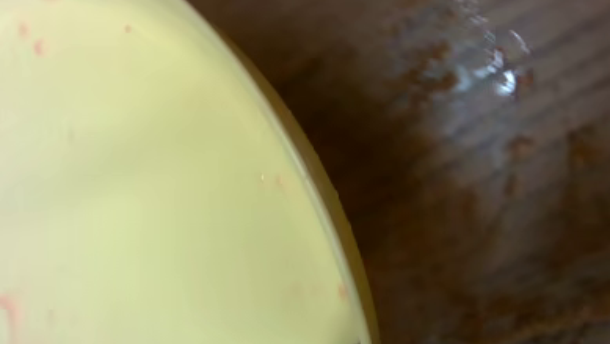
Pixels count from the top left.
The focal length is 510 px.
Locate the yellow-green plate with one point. (116, 222)
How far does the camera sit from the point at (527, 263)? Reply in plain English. The distance between the lens and the point at (527, 263) is 16 cm.
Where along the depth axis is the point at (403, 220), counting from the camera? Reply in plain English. In camera coordinates, the point at (403, 220) has a depth of 18 cm.
